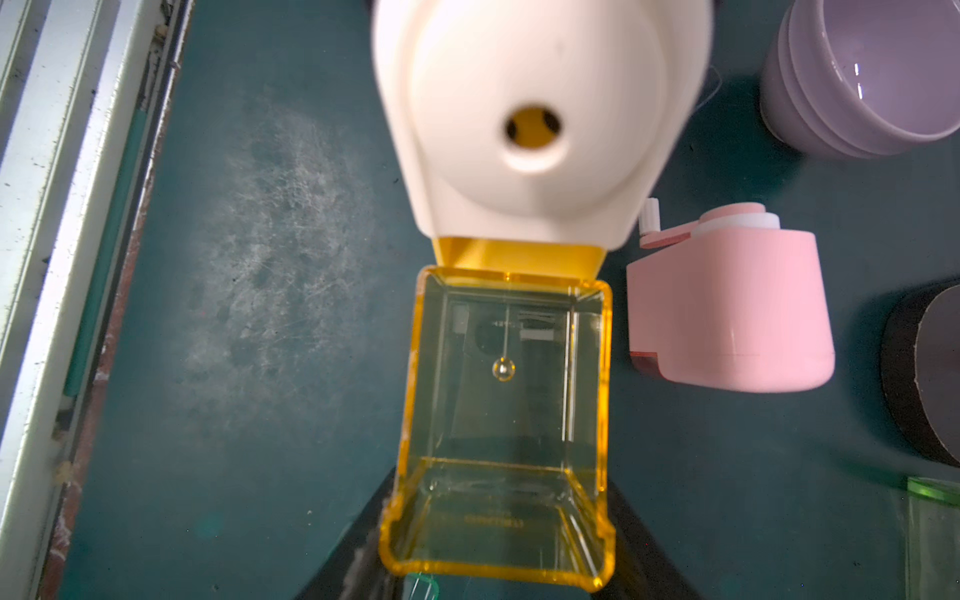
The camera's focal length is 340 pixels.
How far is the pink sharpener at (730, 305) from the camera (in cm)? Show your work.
Physical span: about 7.8 cm
Opposite edges: (727, 389), (735, 204)
Span in the image = sqrt((735 - 727)^2 + (389 - 204)^2) = 185 px
Depth = focal length * physical span / span in the image = 340 * 7.8 / 185 = 14.3 cm
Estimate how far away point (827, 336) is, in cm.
15.1
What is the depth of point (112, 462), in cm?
15.8
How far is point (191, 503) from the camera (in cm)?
16.1
